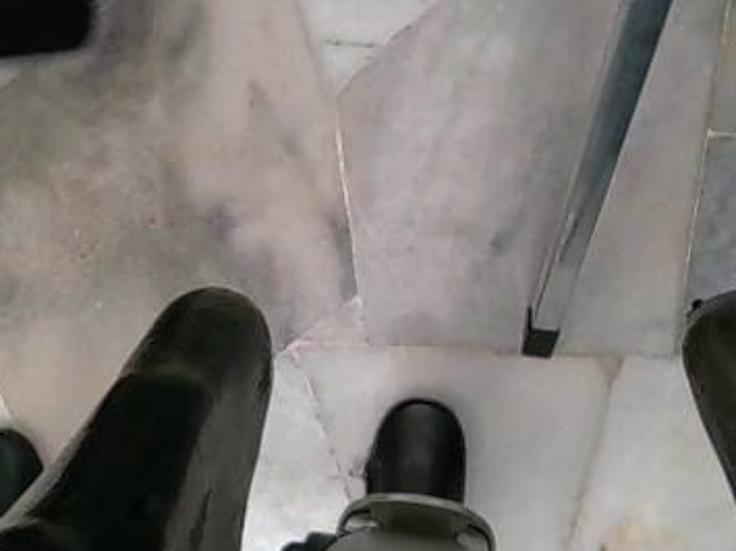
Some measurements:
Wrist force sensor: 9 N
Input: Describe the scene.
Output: The camera looks down at a pale floor of irregular, marble-like slabs with thin seams between them. Dark, rounded gripper parts reach in from the bottom and sides. A grey metal bar with a black end cap comes in from the top right.
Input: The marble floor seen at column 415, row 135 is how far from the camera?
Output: 0.651 m
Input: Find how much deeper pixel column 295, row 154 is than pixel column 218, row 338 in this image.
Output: 0.572 m
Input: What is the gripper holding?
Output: Nothing that can be seen.
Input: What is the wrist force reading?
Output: 9 N
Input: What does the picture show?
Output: Dark gripper parts above a pale, marble-like floor, with a grey metal bar ending in a black cap at the upper right.
